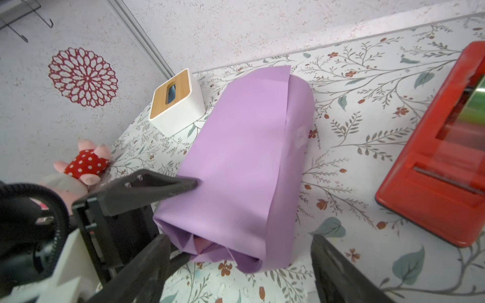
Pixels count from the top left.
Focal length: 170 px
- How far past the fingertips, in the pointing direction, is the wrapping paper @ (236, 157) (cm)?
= 9.7
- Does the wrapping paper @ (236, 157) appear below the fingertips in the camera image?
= no
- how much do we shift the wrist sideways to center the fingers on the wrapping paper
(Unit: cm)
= 0.6 left
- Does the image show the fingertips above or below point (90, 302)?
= above
